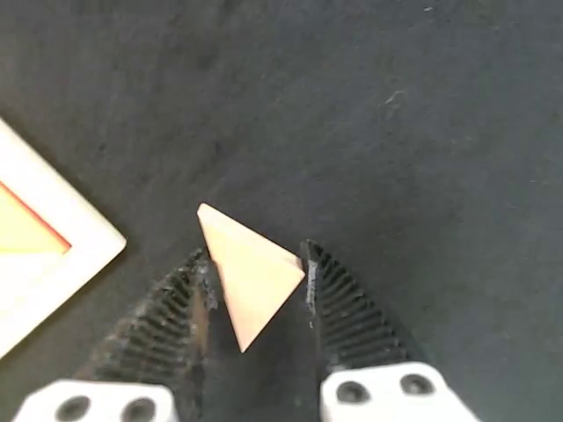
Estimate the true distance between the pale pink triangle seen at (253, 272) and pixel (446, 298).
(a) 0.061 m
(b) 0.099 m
b
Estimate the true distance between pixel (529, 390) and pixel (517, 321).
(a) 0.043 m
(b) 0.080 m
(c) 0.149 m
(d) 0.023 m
a
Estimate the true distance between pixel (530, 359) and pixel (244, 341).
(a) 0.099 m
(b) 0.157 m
b
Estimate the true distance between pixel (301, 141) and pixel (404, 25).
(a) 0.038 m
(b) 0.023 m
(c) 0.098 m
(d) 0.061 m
d
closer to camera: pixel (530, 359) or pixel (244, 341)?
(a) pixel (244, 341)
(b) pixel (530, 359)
a
